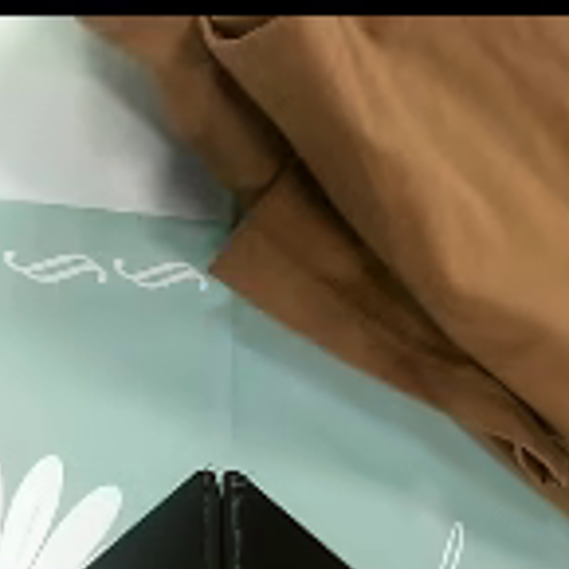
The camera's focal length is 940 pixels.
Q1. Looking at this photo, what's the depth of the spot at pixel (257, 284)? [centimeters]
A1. 31.5 centimeters

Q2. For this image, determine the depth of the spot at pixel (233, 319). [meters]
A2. 0.310 meters

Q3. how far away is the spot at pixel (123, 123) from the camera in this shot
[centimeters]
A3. 29.4 centimeters

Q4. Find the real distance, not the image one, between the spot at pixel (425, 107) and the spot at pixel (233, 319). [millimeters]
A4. 101 millimeters

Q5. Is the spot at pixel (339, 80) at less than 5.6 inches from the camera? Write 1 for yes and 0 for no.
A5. 0

